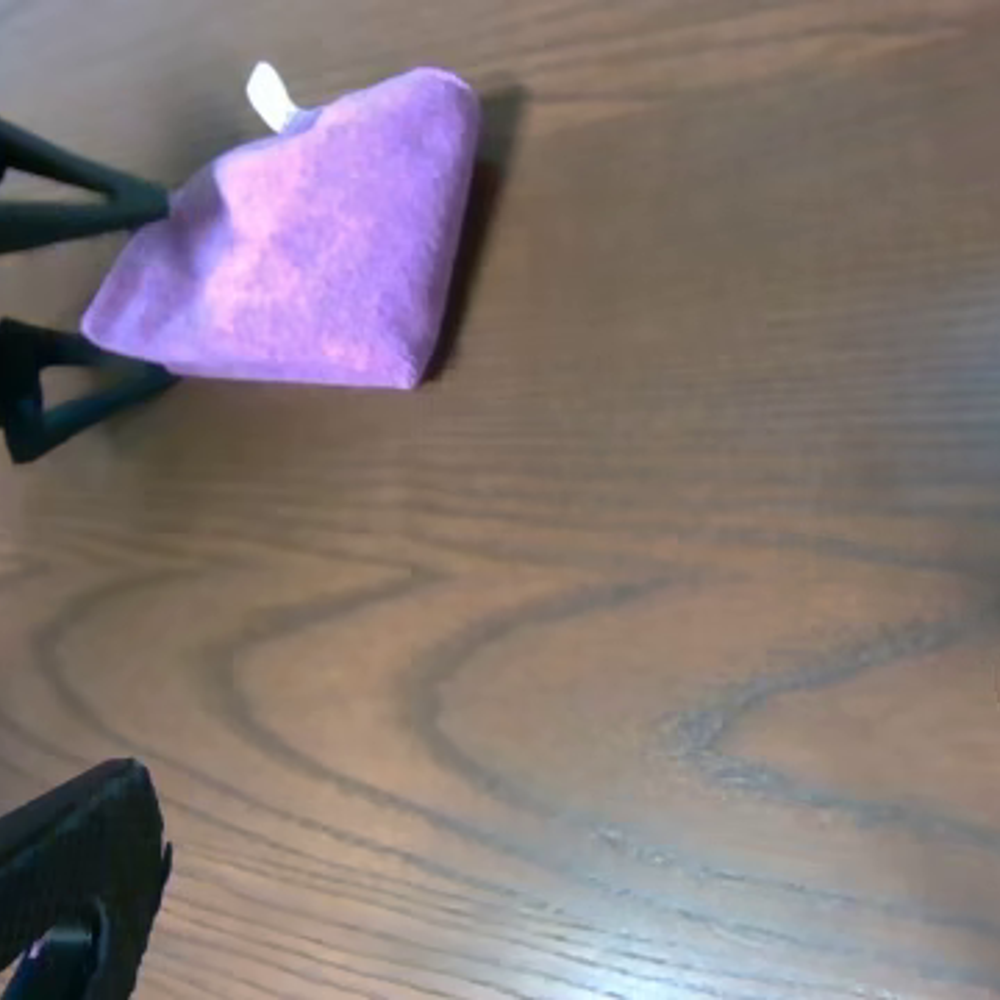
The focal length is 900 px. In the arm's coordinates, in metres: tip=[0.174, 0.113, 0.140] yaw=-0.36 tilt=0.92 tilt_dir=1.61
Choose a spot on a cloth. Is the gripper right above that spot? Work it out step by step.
Cloth: pixel (276, 287)
Where the gripper would land: (864, 852)
Error right in the image ≈ -0.182 m
Error up in the image ≈ 0.193 m
Image right, in the arm's axes = (cos(yaw), sin(yaw)) = (cos(-0.36), sin(-0.36)) = (0.936, -0.352)
Image up, in the arm's axes = (-sin(yaw), cos(yaw)) = (0.352, 0.936)
Move = error right × image right + error up × image up = -0.182 × (0.936, -0.352) + 0.193 × (0.352, 0.936) = (-0.102, 0.245) m
Target = tip + move = (0.174, 0.113) + (-0.102, 0.245) = (0.072, 0.358) m
Length of the move = √((-0.102)² + 0.245²) = 0.265 m
Lined up (within 0.02 m)? 0.265 ≥ 0.02, so no
